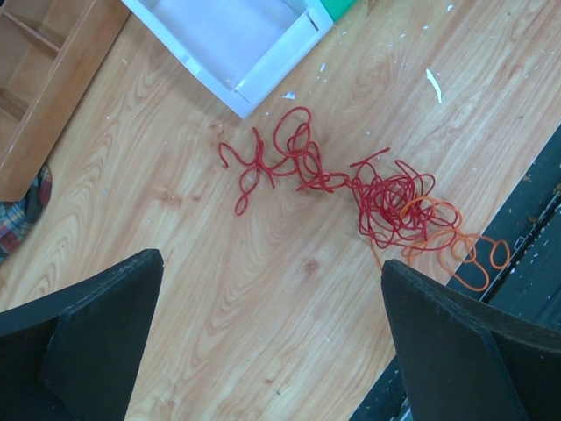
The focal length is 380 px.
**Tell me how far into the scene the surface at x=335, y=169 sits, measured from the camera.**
14.8 in.

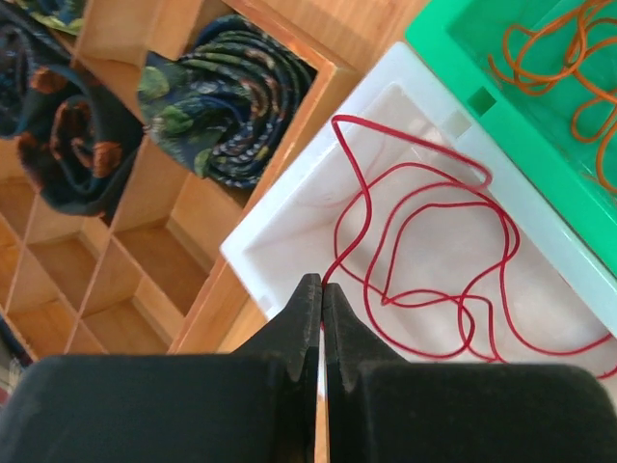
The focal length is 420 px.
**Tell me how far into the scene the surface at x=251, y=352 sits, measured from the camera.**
3.1 in.

